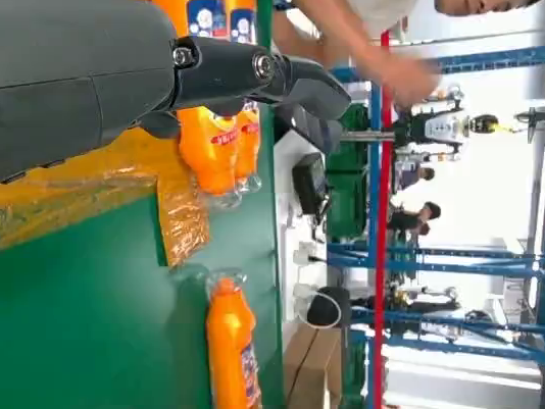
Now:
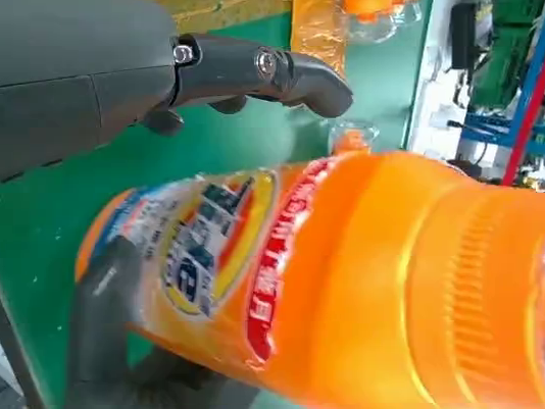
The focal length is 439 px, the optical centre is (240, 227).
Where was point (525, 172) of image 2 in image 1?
[394, 287]
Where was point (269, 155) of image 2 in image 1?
[153, 311]
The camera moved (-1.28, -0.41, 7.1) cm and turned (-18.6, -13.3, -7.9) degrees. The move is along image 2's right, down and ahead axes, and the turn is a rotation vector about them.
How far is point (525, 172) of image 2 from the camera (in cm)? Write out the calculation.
Match in image 1: (394, 287)
Lens distortion: small
Corrected for the turn = (394, 287) rotated by (18.6, 13.3, 7.9) degrees = (521, 173)
Disparity in x = 521 - 525 = -4 px, too small to triangulate
Estimated depth ≈ 309.4 cm
